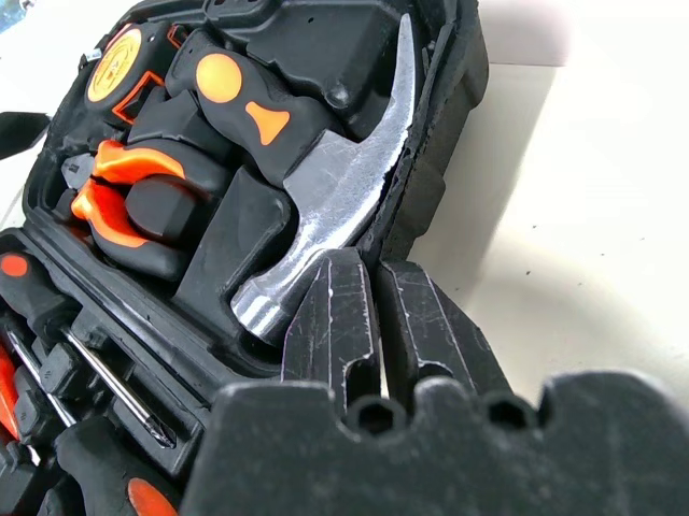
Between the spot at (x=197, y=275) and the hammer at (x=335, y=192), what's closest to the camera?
the hammer at (x=335, y=192)
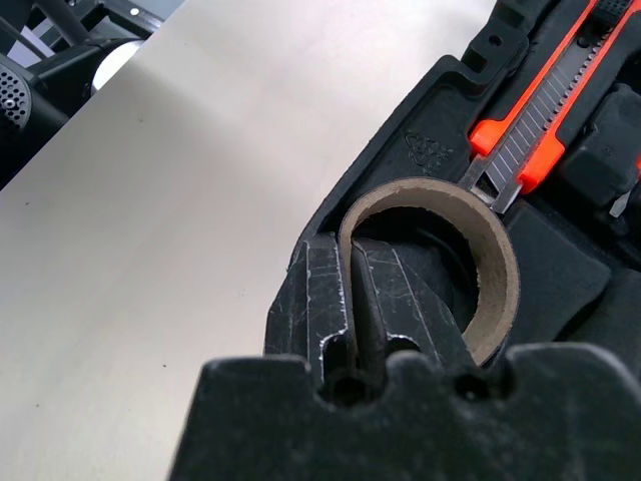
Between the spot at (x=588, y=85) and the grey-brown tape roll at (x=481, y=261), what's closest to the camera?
the grey-brown tape roll at (x=481, y=261)
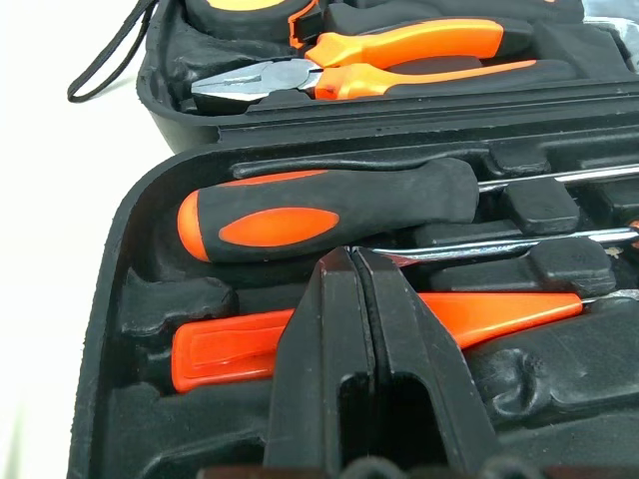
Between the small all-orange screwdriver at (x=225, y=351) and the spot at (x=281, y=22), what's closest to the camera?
the small all-orange screwdriver at (x=225, y=351)
